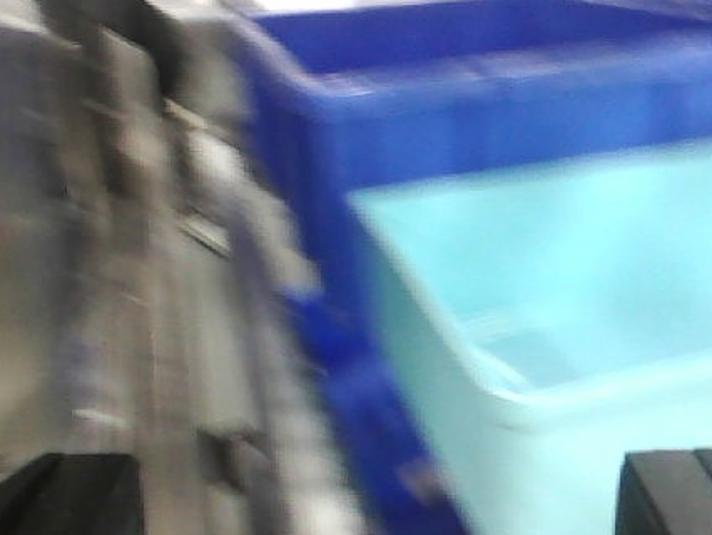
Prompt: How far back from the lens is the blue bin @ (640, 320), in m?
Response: 0.542 m.

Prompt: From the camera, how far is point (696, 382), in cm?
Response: 30.2 cm.

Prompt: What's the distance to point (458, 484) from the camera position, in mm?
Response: 368 mm.

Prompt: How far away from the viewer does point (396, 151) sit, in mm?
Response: 492 mm.

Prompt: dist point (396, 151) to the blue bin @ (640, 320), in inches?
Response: 7.9 in.

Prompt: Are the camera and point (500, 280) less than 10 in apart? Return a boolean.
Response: False

